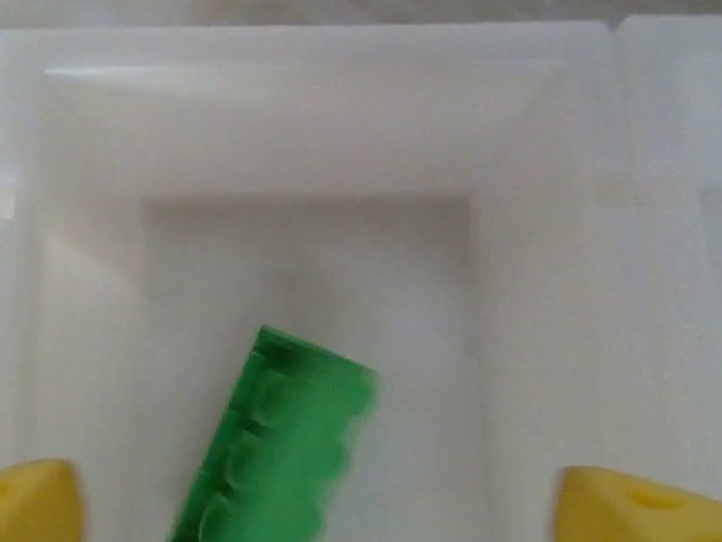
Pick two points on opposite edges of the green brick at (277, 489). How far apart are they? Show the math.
True size ~ 3.0 cm
Edge pixels: (204, 459), (324, 508)
Size in pixels = sqrt((324 - 204)**2 + (508 - 459)**2) = 130 px
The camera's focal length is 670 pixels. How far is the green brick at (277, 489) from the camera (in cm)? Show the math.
Depth = focal length * true size / size in pixels = 670 * 3.0 / 130 = 15.5 cm
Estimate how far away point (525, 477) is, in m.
0.15
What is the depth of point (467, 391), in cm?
18.6
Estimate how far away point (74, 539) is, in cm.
9.3
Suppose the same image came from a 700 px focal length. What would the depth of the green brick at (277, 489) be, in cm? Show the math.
Depth = focal length * true size / size in pixels = 700 * 3.0 / 130 = 16.2 cm
